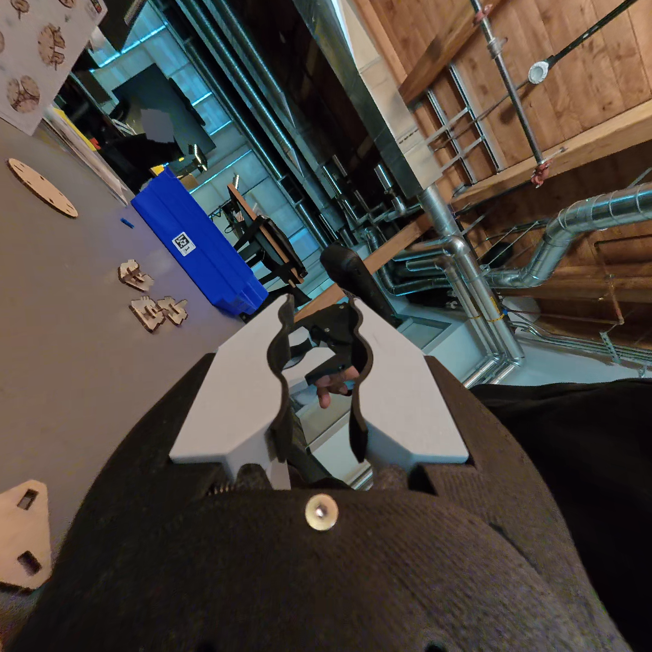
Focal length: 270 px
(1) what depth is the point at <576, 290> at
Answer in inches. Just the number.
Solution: 97.2
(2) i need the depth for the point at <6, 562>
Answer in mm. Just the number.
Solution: 68
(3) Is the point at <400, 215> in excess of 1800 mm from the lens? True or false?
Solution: True.
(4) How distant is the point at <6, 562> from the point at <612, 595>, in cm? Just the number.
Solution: 30.1
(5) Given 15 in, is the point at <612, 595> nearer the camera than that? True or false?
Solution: True.
